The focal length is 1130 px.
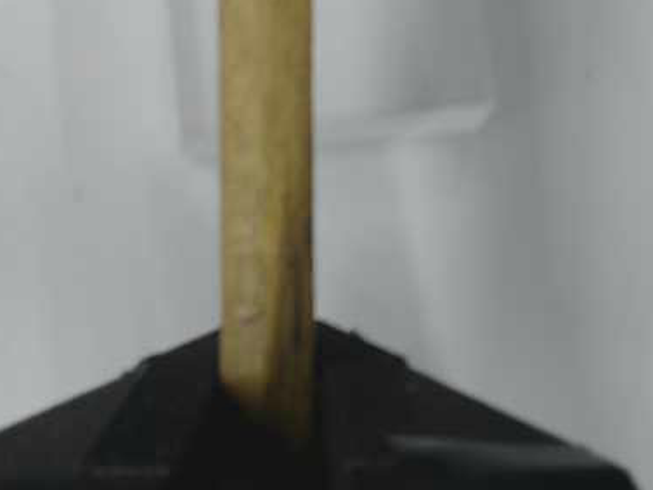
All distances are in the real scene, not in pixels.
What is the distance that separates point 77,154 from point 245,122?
103mm

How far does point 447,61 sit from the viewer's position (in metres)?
0.224

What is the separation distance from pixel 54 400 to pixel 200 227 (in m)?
0.043

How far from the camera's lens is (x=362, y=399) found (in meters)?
0.116

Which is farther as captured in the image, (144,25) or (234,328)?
(144,25)

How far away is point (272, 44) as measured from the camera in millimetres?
124

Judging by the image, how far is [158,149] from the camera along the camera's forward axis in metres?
0.218

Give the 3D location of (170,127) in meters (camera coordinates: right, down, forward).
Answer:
(-0.030, -0.023, 0.219)

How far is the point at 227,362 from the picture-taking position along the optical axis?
0.399ft

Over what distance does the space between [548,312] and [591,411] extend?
20 mm

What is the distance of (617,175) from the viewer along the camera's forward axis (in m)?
0.222

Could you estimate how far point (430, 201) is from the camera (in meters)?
0.220

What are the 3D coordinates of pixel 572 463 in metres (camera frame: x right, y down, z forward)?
(0.020, 0.018, 0.094)

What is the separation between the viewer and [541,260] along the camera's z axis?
0.219m

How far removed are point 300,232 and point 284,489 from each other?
0.091 ft

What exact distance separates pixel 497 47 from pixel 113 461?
152 millimetres

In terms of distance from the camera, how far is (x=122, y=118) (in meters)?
0.219

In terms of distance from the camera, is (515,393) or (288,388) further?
(515,393)

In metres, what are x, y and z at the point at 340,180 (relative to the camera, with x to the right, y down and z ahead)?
(0.003, -0.012, 0.219)
